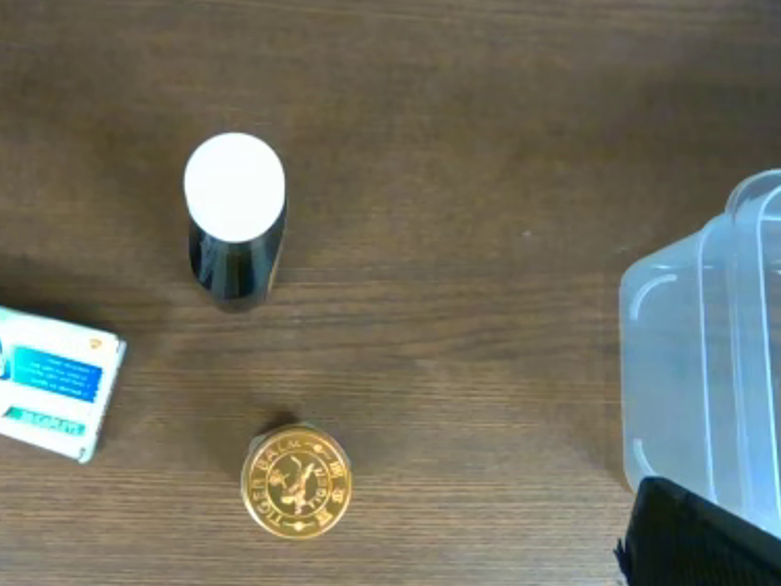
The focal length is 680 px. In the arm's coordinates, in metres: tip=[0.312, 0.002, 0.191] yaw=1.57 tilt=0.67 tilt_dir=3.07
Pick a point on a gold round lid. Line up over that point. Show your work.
Gold round lid: at (298, 468)
Where the gripper would land: (278, 463)
Error right in the image: about 0.006 m
Error up in the image: about -0.001 m
Image right, in the arm's axes = (cos(yaw), sin(yaw)) = (cos(1.57), sin(1.57)) = (0.001, 1.000)
Image up, in the arm's axes = (-sin(yaw), cos(yaw)) = (-1.000, 0.001)
Move = error right * image right + error up * image up = 0.006 * (0.001, 1.000) + (-0.001) * (-1.000, 0.001) = (0.001, 0.006) m
New position = tip + move = (0.312, 0.002) + (0.001, 0.006) = (0.313, 0.008) m
Distance to move = sqrt(0.001^2 + 0.006^2) = 0.006 m
Already lined up (within 0.02 m)? 0.006 < 0.02, so yes
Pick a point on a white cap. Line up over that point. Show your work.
White cap: at (233, 167)
Where the gripper would land: (278, 463)
Error right in the image: about -0.017 m
Error up in the image: about 0.089 m
Image right, in the arm's axes = (cos(yaw), sin(yaw)) = (cos(1.57), sin(1.57)) = (0.001, 1.000)
Image up, in the arm's axes = (-sin(yaw), cos(yaw)) = (-1.000, 0.001)
Move = error right * image right + error up * image up = -0.017 * (0.001, 1.000) + 0.089 * (-1.000, 0.001) = (-0.089, -0.017) m
New position = tip + move = (0.312, 0.002) + (-0.089, -0.017) = (0.223, -0.015) m
Distance to move = sqrt((-0.089)^2 + (-0.017)^2) = 0.091 m
Already lined up (within 0.02 m)? 0.091 >= 0.02, so no
